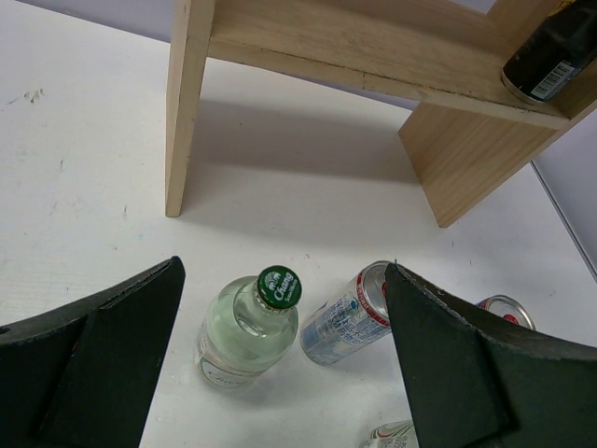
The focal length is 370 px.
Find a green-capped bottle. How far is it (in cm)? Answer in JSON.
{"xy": [250, 326], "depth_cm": 23.0}
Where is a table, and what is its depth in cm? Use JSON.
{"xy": [84, 186], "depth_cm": 37.9}
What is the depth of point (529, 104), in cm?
35.7
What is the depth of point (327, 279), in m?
0.42
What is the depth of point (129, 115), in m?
0.45
